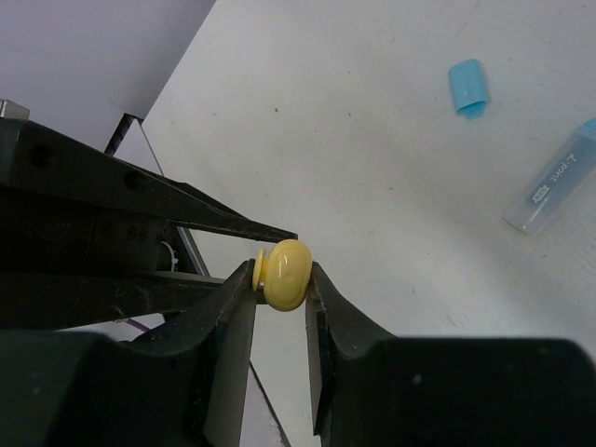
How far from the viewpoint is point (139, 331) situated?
1.799ft

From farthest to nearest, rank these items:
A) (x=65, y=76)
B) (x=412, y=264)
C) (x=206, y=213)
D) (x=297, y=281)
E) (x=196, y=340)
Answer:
1. (x=65, y=76)
2. (x=412, y=264)
3. (x=206, y=213)
4. (x=297, y=281)
5. (x=196, y=340)

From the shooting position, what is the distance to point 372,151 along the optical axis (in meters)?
0.353

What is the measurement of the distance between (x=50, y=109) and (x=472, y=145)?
25.27 inches

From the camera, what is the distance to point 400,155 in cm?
33.5

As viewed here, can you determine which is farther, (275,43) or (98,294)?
(275,43)

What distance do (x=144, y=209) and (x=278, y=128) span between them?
31.2 centimetres

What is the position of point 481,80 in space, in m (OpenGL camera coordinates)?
(0.146, 0.118, -0.287)

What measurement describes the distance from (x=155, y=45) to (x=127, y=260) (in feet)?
1.820

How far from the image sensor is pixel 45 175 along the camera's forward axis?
12.0 cm

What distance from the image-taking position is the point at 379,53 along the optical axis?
36.3 cm

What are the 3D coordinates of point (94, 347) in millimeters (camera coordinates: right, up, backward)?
(-20, -12, -36)

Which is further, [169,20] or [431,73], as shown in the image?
[169,20]

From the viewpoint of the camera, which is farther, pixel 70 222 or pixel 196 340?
pixel 70 222

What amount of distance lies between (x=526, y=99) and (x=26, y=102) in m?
0.682

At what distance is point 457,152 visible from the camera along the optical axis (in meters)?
0.304

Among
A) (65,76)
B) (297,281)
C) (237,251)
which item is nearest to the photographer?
(297,281)

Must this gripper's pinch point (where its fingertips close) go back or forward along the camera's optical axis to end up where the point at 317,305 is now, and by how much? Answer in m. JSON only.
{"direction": "back", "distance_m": 0.051}

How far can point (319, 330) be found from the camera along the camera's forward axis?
0.083 metres

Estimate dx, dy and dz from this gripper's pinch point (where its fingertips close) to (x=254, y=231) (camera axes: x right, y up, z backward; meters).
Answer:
(-0.014, 0.015, -0.020)

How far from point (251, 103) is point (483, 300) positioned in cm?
35.3

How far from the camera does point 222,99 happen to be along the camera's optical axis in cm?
51.0

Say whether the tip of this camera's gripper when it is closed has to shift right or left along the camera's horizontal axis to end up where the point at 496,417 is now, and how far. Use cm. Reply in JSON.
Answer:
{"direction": "right", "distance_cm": 2.3}

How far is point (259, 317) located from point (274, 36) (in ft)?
1.139

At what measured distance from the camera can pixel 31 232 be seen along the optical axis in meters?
0.131

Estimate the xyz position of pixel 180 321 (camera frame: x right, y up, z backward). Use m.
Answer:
(-0.028, -0.022, -0.085)

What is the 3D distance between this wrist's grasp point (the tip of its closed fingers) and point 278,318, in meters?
0.261
